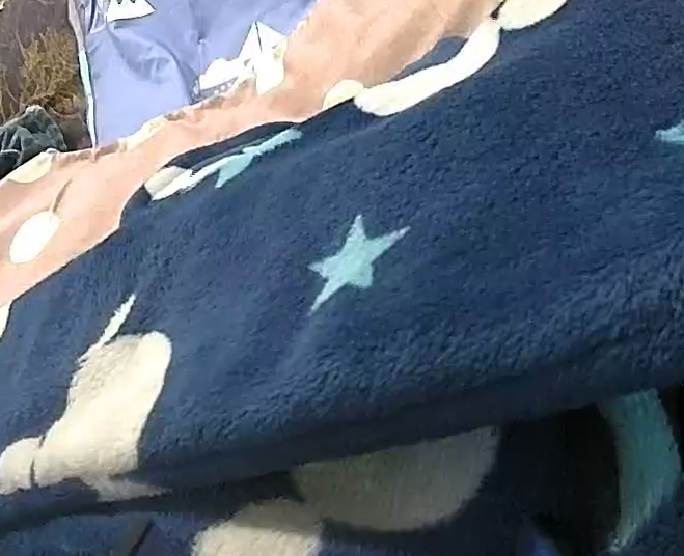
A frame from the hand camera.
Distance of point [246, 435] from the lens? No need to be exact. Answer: 12 centimeters
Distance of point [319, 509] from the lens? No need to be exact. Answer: 12 centimeters
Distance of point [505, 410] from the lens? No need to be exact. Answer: 10 centimeters
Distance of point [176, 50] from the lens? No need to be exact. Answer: 95 centimeters
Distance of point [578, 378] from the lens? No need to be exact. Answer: 9 centimeters
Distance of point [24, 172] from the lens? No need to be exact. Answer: 78 centimeters
